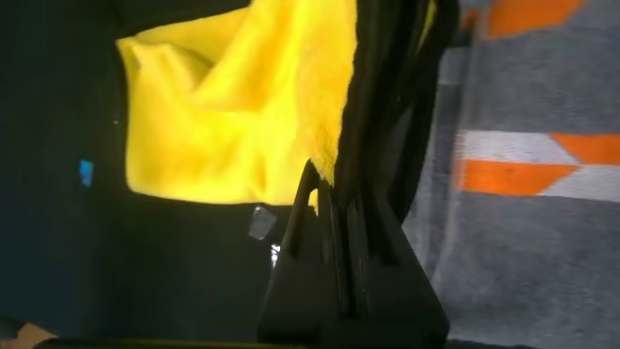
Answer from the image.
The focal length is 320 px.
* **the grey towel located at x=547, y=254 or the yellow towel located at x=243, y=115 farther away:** yellow towel
